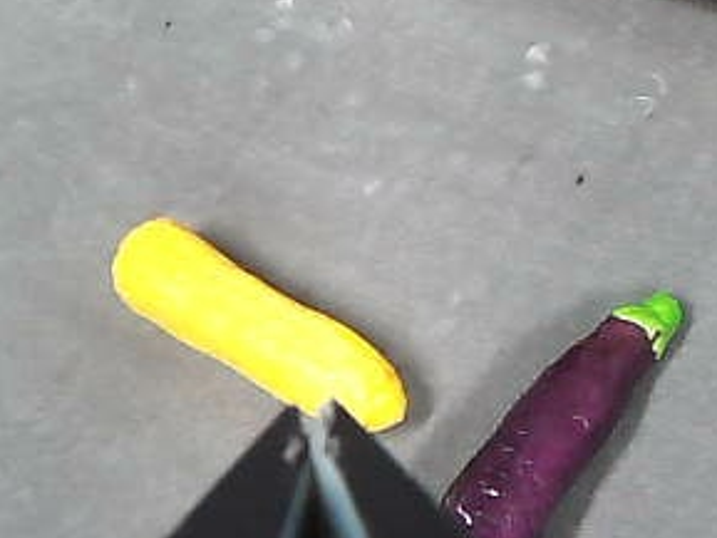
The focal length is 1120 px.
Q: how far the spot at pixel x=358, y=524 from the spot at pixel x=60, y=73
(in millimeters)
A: 464 millimeters
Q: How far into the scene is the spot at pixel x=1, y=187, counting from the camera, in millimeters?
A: 502 millimeters
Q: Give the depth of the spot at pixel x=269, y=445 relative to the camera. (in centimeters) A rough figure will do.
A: 12 centimeters
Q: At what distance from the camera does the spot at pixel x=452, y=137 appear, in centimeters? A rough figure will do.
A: 48 centimeters
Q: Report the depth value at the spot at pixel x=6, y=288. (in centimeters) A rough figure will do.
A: 48 centimeters
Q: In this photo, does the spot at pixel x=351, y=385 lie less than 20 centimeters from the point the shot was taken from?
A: no
